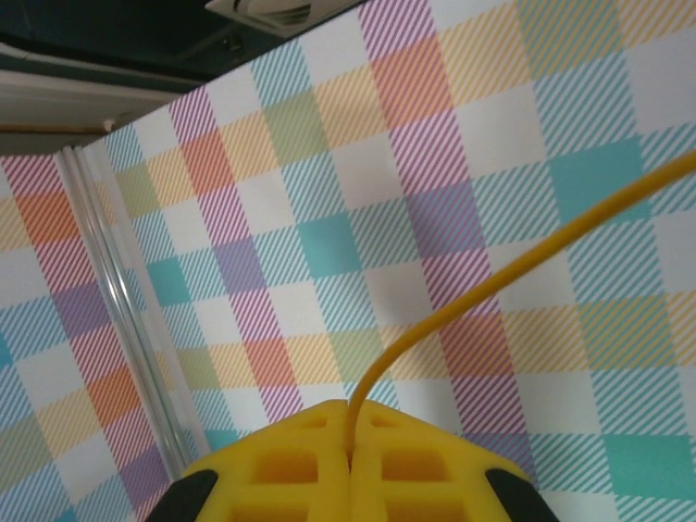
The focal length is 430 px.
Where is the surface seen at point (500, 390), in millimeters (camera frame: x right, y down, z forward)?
(213, 173, 575)

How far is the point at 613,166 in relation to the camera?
1.507 feet

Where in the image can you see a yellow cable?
(511, 272)

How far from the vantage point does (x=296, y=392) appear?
728 millimetres

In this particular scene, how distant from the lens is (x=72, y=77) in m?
2.635

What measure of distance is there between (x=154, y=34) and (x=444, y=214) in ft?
10.749

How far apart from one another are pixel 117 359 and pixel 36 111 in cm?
276.4

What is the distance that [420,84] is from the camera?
0.522 m

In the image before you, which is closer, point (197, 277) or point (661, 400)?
point (661, 400)

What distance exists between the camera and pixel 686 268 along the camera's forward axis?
1.488 ft

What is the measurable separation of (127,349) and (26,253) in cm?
24.9

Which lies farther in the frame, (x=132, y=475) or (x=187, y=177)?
(x=132, y=475)

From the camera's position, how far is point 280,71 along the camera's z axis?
1.954 feet

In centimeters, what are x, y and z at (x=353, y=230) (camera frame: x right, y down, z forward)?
(1.6, -4.6, 60.9)

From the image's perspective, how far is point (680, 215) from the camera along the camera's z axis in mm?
445

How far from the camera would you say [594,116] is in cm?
45.6

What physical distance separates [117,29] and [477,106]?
3.134 m

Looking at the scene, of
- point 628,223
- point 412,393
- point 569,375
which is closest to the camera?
point 628,223
